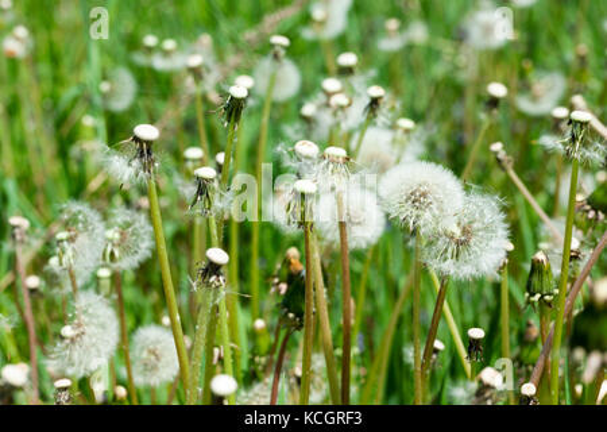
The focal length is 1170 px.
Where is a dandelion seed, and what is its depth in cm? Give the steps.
Position in the image: (470, 240)
Opposite edges: (440, 273), (499, 203)
Span in pixels = √((499 − 440)² + (273 − 203)²) = 92 px
Actual span ≈ 4.5 cm
Distance from the camera = focal length × actual span ÷ span in pixels = 1170 × 4.5 ÷ 92 = 57.2 cm
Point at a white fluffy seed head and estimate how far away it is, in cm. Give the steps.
Position in the image: (421, 196)
Opposite edges: (379, 189), (463, 201)
Span in pixels = √((463 − 379)² + (201 − 189)²) = 85 px
Actual span ≈ 4.2 cm
Distance from the camera = focal length × actual span ÷ span in pixels = 1170 × 4.2 ÷ 85 = 57.8 cm
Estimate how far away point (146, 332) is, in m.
0.679
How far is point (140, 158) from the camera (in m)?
0.524
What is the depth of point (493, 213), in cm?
58.5
